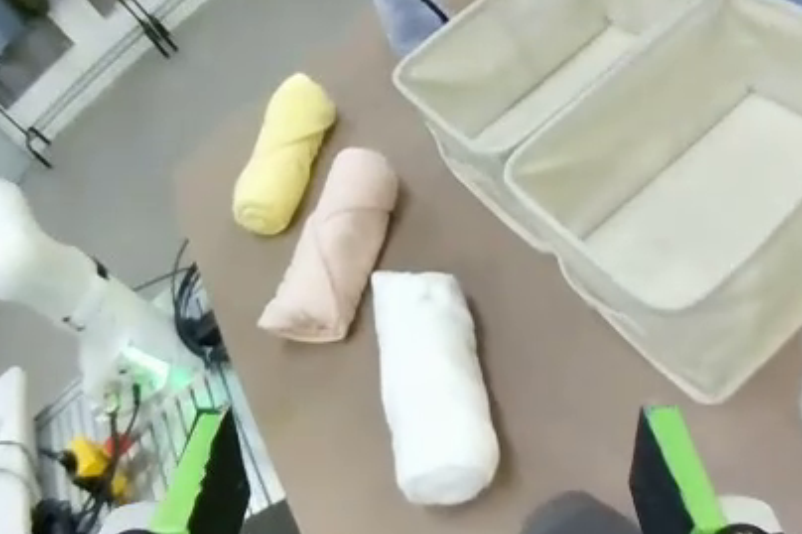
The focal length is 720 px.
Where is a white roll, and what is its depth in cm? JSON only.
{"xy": [435, 403], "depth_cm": 55.7}
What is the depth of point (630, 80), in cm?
59.6
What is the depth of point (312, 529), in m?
0.624
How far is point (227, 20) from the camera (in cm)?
388.2
